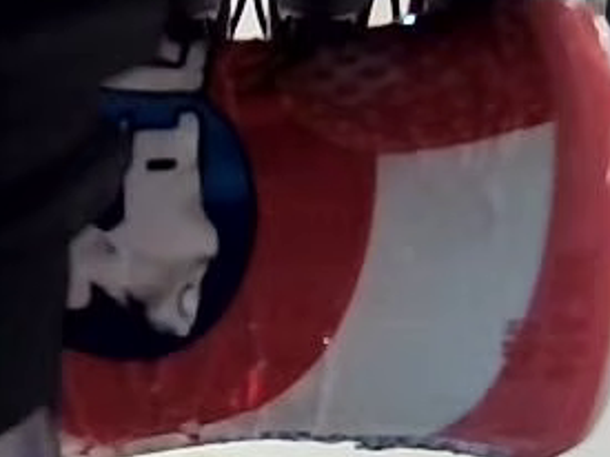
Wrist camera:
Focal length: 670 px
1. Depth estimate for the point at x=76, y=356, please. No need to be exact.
91 mm
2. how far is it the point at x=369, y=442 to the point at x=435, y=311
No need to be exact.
23 mm
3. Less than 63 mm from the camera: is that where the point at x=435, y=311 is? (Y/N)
N
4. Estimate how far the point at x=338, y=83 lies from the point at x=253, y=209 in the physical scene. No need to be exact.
21 mm
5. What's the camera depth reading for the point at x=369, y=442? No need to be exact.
102 mm
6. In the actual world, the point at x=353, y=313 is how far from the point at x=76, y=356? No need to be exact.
40 mm
